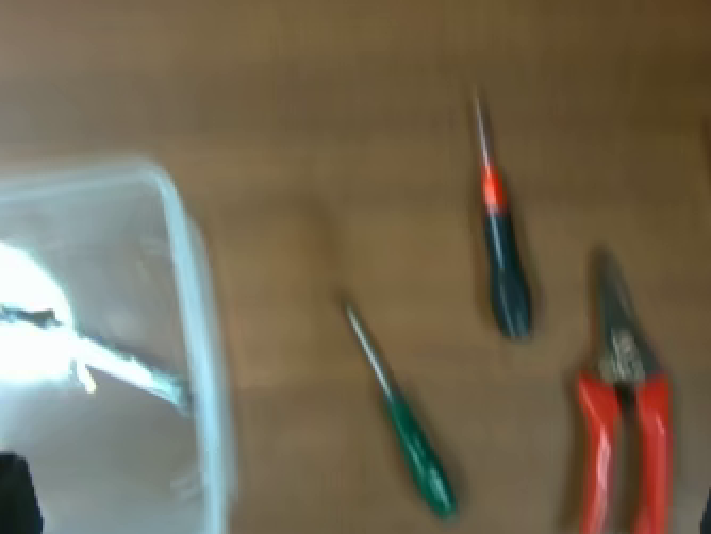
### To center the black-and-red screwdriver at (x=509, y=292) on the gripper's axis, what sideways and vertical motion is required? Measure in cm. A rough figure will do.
Shift 8 centimetres right and 12 centimetres down.

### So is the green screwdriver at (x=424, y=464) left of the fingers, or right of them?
From what I can see, right.

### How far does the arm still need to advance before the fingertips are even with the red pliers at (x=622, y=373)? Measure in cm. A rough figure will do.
I'd say 26 centimetres.

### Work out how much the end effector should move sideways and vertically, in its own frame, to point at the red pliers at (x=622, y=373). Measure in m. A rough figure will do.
Go 0.14 metres right and 0.16 metres down.

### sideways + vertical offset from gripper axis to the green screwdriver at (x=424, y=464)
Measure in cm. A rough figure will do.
It's 3 centimetres right and 20 centimetres down.

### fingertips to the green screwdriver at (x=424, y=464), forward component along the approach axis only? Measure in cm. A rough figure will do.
The green screwdriver at (x=424, y=464): 22 centimetres.

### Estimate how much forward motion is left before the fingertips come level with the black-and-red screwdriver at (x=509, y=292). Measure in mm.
273 millimetres from the fingertips.

